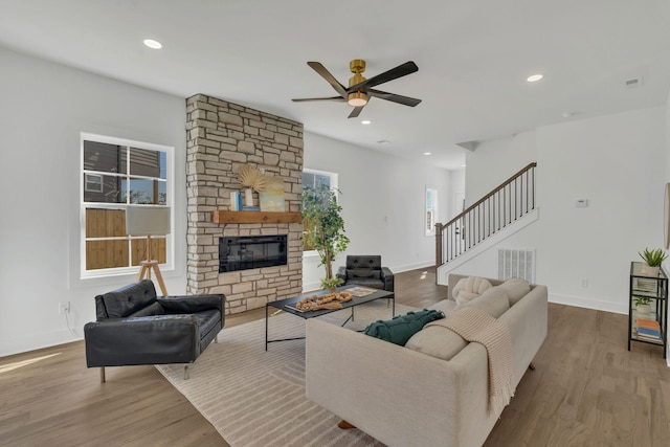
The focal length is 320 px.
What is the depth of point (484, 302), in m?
2.234
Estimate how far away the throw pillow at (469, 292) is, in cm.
314.3
